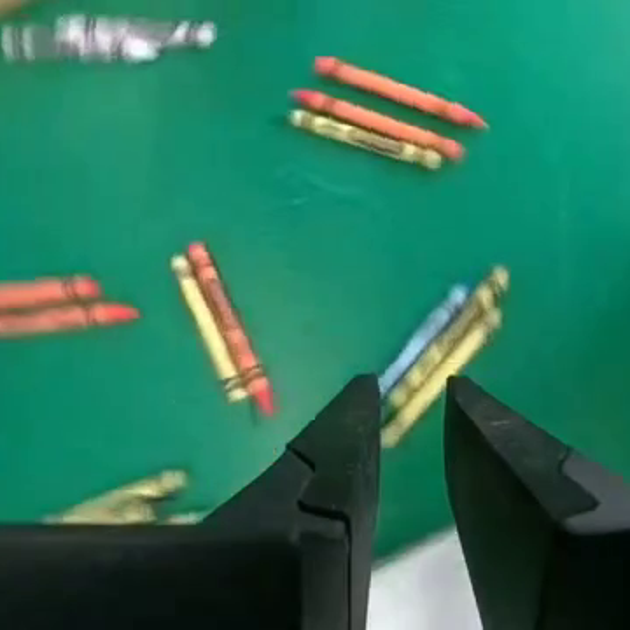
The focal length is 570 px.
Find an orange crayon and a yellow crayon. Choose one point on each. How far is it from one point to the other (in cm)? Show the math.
Orange crayon: pixel (333, 69), depth ≈ 29.7 cm
Yellow crayon: pixel (412, 154), depth ≈ 28.1 cm
Offset across the image ≈ 6.3 cm
Depth offset = 29.7 - 28.1 = 1.6 cm
Straight-line distance = sqrt(offset across the image^2 + depth offset^2) = sqrt(6.3^2 + 1.6^2) = 6.5 cm
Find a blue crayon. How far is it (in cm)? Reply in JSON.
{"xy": [450, 307], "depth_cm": 26.1}
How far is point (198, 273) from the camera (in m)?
0.277
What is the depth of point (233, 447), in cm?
26.3
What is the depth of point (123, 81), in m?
0.310
